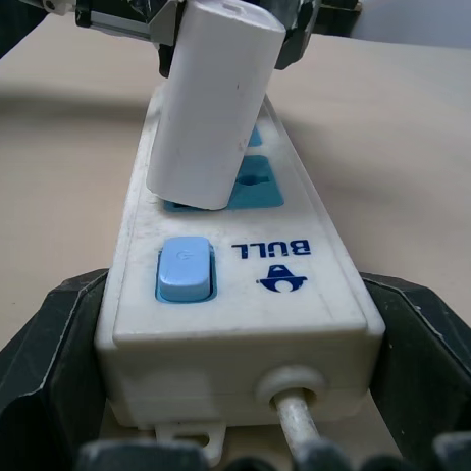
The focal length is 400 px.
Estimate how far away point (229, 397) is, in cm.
8.2
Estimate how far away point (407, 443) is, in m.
0.069
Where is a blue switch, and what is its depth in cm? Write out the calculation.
Position in the image: (182, 271)
Edges: (158, 269), (211, 269)
Apparent size = 211 - 158 = 53 px
Real size ≈ 1.1 cm
Depth = focal length * real size / apparent size = 400 * 1.1 / 53 = 8.3 cm
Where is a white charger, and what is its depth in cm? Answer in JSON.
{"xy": [209, 102], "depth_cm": 8.9}
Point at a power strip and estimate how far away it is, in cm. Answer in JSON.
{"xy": [232, 275], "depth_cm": 8.5}
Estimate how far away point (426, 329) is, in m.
0.066
